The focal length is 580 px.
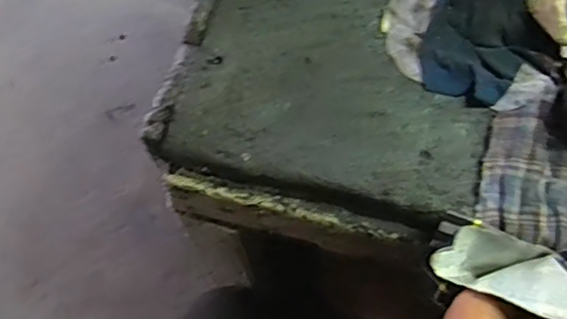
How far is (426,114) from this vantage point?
47.8 cm

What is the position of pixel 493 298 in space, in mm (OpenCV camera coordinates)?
(127, 84, 353)

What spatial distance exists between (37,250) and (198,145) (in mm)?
1053

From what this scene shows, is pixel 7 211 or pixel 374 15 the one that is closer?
pixel 374 15

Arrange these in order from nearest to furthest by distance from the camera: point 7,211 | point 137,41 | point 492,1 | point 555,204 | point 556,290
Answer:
point 556,290, point 555,204, point 492,1, point 7,211, point 137,41

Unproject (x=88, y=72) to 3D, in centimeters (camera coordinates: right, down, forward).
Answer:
(-50.7, -22.5, 151.6)

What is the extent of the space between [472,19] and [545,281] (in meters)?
0.233

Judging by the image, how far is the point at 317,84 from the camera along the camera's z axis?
49.1 cm

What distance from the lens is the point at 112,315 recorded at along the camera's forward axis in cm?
134.0

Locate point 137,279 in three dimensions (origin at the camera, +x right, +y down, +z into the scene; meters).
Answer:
(-0.353, 0.290, 1.418)

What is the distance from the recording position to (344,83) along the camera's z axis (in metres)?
0.493

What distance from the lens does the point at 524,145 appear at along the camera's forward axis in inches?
17.37

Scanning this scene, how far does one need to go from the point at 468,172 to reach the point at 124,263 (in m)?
1.134

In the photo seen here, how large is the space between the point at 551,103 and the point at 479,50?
0.071 meters

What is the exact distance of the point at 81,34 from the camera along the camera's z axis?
1.559 m

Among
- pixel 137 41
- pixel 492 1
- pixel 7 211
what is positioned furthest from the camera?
pixel 137 41

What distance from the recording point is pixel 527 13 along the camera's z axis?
0.480 meters

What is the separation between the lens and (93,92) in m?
1.503

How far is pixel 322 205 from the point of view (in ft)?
1.534

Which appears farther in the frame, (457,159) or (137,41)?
(137,41)

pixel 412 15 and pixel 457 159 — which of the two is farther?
pixel 412 15

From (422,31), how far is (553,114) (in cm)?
12.6

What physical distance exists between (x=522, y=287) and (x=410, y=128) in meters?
0.160
